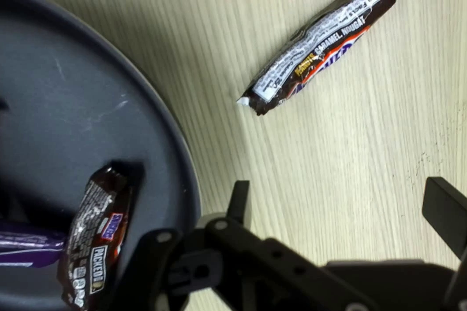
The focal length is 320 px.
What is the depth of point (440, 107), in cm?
27.0
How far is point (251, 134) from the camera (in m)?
0.258
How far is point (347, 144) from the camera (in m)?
0.270
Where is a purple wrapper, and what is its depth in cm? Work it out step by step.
Pixel: (28, 246)
Opposite edges: (27, 266), (28, 225)
Span in pixels = √((28 - 27)² + (266 - 225)²) = 41 px
Actual span ≈ 3.2 cm
Depth = focal length × actual span / span in pixels = 320 × 3.2 / 41 = 25.0 cm
